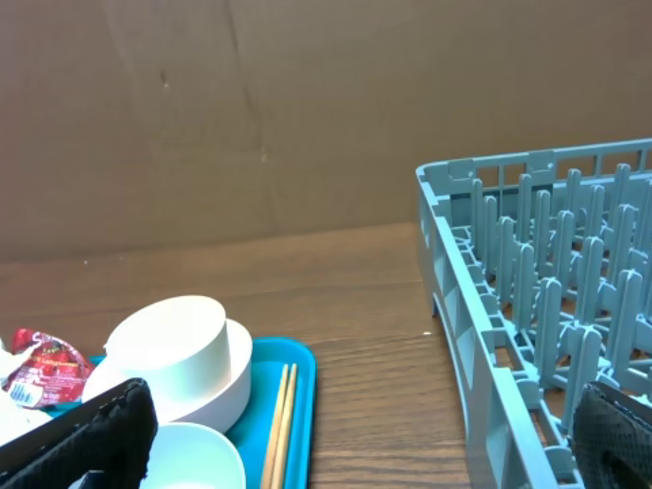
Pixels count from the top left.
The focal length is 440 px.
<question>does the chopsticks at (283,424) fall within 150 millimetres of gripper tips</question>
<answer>nope</answer>
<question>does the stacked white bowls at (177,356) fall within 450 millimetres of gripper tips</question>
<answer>yep</answer>
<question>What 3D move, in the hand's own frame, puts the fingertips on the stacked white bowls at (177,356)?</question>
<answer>left: 116 millimetres, down: 106 millimetres and forward: 146 millimetres</answer>
